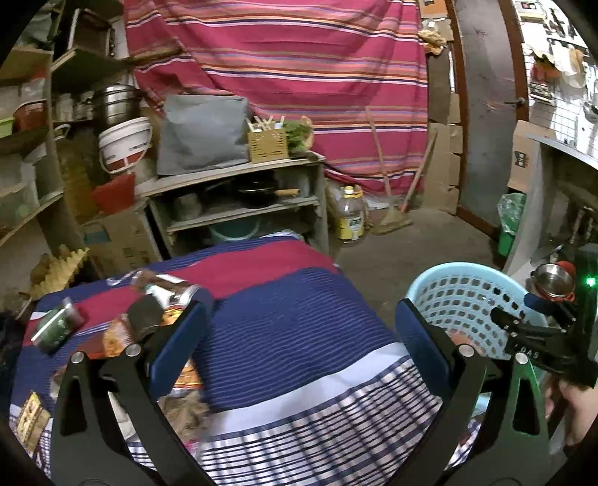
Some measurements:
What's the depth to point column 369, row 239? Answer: 53.0 in.
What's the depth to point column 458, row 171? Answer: 53.6 in.
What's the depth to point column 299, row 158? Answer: 34.9 in.
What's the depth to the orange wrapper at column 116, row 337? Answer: 7.3 in.
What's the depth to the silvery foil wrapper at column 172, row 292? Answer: 10.5 in.
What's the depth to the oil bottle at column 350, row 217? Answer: 49.2 in.
